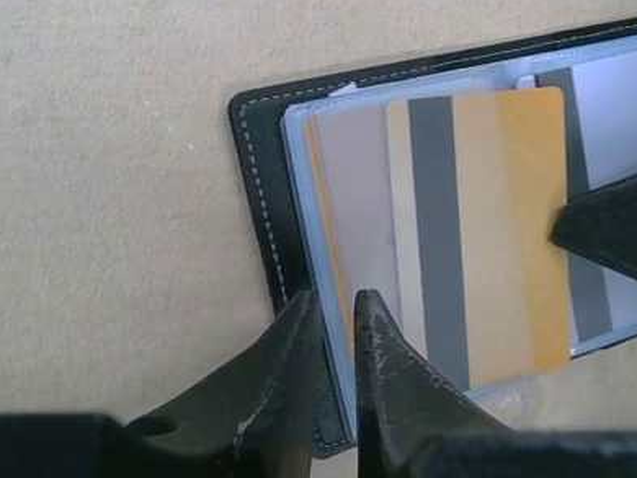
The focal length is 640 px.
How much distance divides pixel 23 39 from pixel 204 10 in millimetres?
42

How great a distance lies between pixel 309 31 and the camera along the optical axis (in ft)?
0.55

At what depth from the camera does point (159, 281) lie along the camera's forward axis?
16.7cm

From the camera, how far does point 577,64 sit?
0.18m

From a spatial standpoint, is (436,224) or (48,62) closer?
(48,62)

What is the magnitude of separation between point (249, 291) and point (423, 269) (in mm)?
48

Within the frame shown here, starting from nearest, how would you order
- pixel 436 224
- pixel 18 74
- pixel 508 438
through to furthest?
pixel 508 438 < pixel 18 74 < pixel 436 224

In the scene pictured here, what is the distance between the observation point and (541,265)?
184 millimetres

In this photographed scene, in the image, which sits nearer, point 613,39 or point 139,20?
point 139,20

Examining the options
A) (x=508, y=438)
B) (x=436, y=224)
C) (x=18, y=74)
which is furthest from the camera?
(x=436, y=224)

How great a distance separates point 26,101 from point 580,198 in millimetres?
146

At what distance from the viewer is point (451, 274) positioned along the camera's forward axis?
0.18m

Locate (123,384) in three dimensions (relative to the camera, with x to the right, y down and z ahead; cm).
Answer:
(-4.9, 3.7, 16.9)

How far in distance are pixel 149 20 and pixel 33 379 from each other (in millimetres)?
92

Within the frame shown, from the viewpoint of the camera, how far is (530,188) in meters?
0.18

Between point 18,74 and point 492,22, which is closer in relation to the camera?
point 18,74

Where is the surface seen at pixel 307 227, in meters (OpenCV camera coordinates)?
(-0.002, -0.003, 0.165)

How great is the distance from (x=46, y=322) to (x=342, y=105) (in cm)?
9.0

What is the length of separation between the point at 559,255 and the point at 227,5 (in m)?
0.12

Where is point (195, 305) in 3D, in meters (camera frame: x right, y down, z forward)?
(-0.032, 0.017, 0.170)

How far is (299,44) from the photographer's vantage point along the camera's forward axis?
0.17 m

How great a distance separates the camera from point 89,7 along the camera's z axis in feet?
0.50

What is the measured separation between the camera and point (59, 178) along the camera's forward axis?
157 mm
